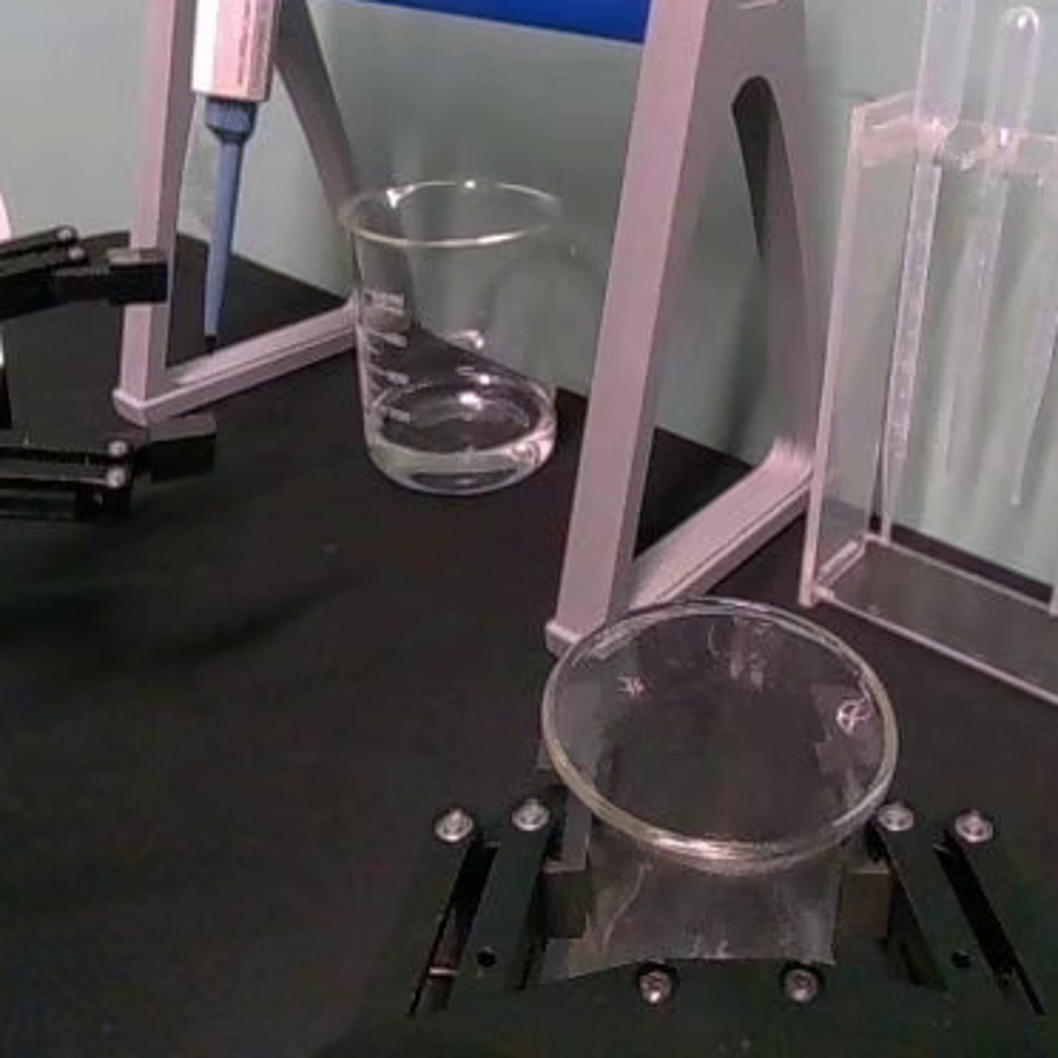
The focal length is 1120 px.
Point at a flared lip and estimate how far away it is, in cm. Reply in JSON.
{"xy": [541, 206], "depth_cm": 48.2}
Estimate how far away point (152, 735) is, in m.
0.350
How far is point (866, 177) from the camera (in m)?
0.353
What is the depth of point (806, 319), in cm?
43.1
